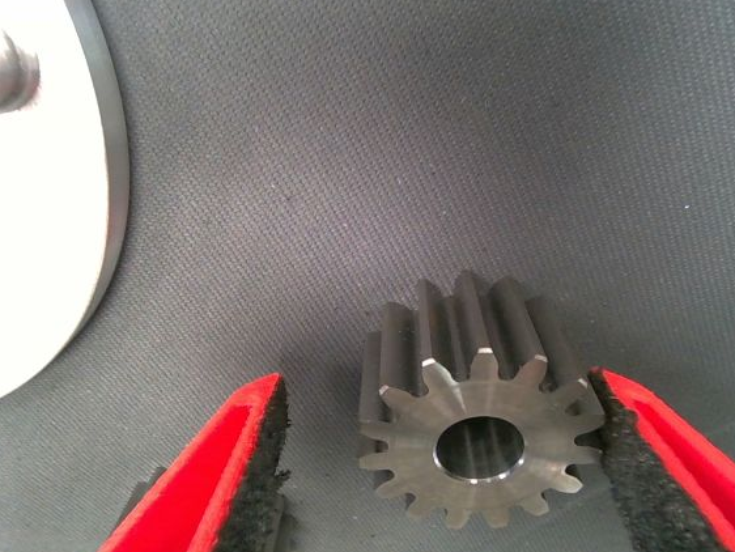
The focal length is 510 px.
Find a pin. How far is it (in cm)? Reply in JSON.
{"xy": [3, 68], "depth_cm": 7.0}
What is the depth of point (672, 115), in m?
0.082
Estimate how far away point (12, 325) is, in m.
0.095
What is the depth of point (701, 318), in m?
0.100
